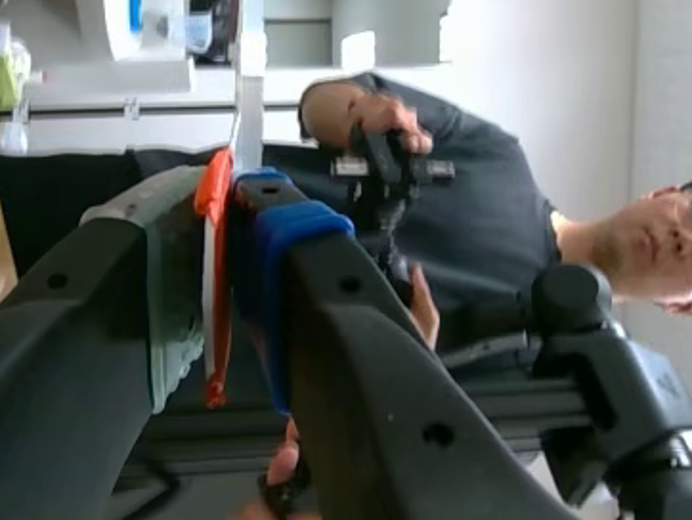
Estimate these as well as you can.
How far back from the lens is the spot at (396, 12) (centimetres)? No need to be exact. 278 centimetres
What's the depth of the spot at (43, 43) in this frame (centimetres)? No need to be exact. 219 centimetres
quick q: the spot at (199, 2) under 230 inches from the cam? yep
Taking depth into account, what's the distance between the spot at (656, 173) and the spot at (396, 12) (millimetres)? 1097 millimetres
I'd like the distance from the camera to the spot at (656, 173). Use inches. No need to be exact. 104 inches
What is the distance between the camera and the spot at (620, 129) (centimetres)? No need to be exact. 275 centimetres
